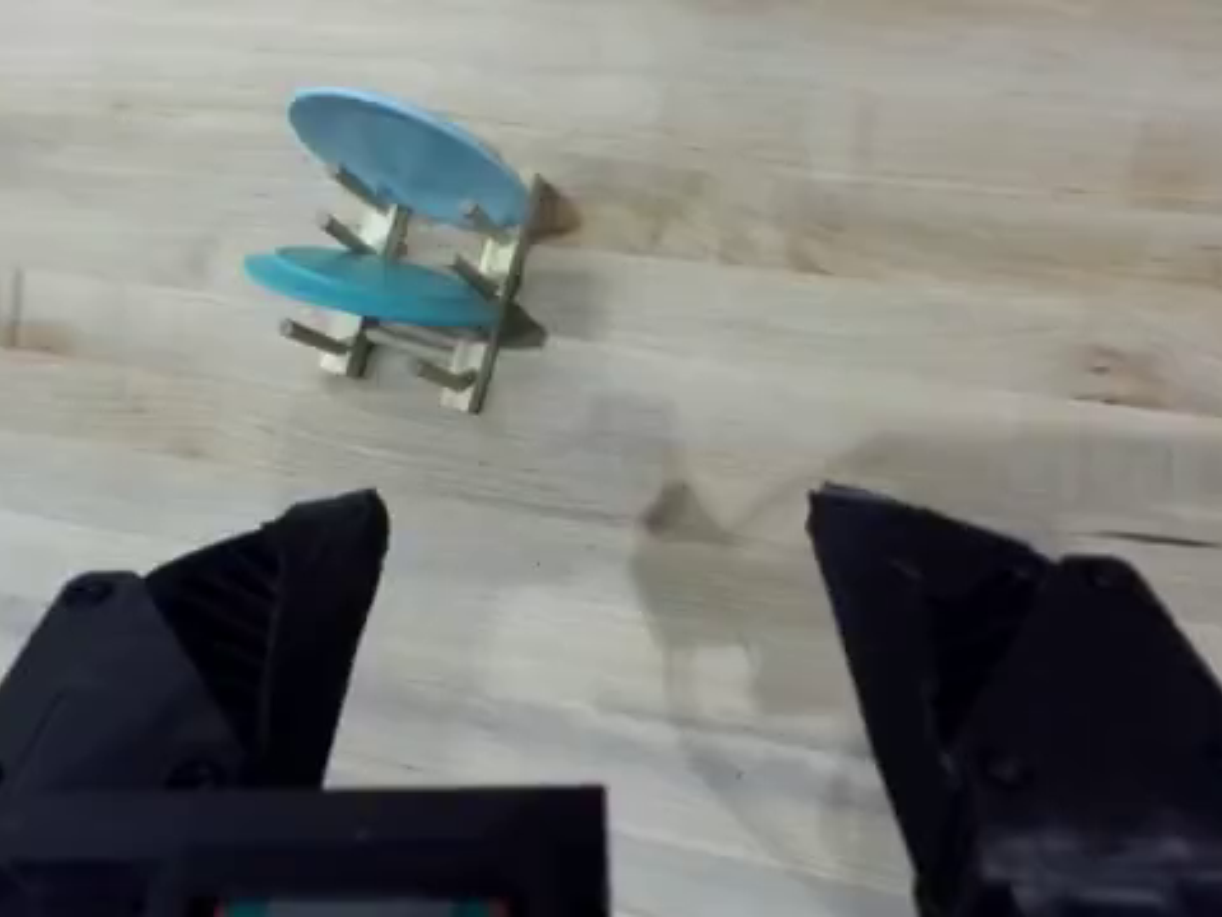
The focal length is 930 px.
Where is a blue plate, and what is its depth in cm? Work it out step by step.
Pixel: (418, 161)
Edge pixels: (290, 108), (525, 205)
Span in pixels = sqrt((525 - 290)^2 + (205 - 108)^2) = 254 px
Actual span ≈ 10.8 cm
Distance from the camera = focal length * actual span / span in pixels = 930 * 10.8 / 254 = 39.5 cm
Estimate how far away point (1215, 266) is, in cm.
41.8
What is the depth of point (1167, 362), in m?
0.419
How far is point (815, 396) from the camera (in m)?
0.447
